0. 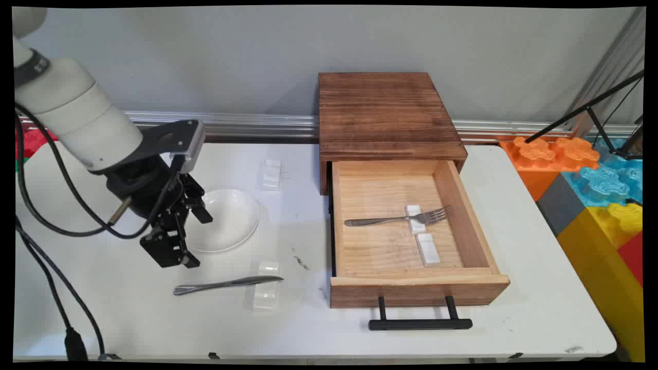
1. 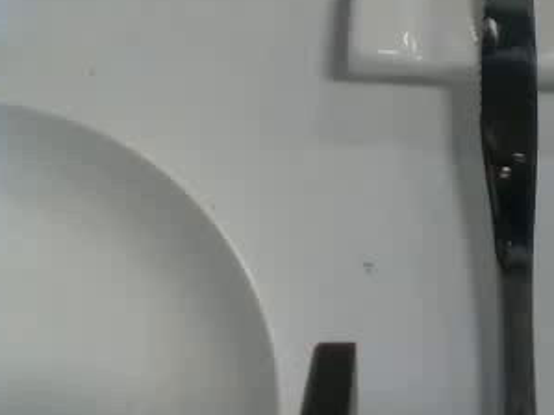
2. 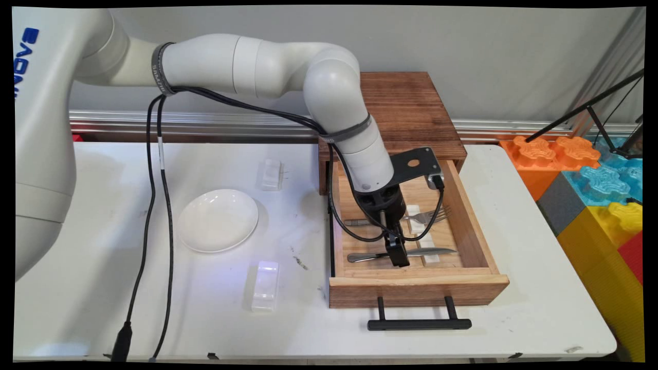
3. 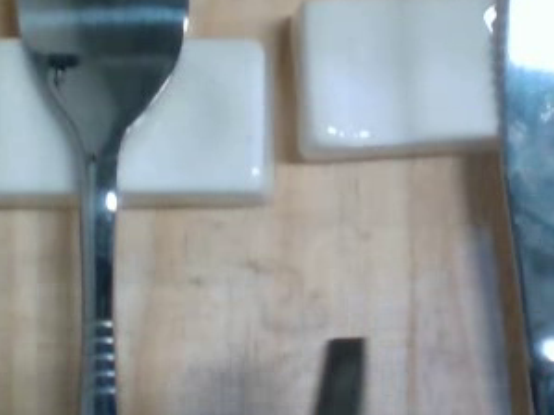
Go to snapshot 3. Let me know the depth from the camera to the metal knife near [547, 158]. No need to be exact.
0.23 m
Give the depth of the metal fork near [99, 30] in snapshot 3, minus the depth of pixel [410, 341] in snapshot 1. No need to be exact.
-0.13 m
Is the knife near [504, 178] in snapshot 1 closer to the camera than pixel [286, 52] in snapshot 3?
no
